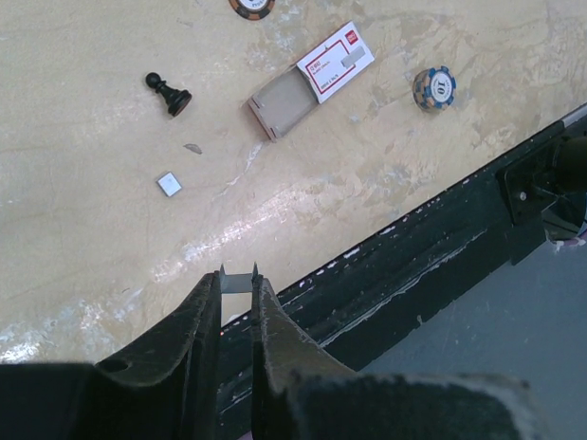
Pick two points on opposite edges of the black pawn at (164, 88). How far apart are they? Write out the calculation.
Physical span ≈ 3.5 cm
Edges: (149, 73), (184, 108)
Span in the image = √((184 - 149)² + (108 - 73)²) = 49 px
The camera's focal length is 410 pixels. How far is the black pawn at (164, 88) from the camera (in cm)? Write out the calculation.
Distance from the camera = focal length × physical span / span in the image = 410 × 3.5 / 49 = 29.3 cm
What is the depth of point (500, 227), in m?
0.450
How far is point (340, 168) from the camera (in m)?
0.365
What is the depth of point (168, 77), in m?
0.295
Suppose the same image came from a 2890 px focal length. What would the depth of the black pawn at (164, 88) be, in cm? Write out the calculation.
Distance from the camera = focal length × physical span / span in the image = 2890 × 3.5 / 49 = 206.4 cm
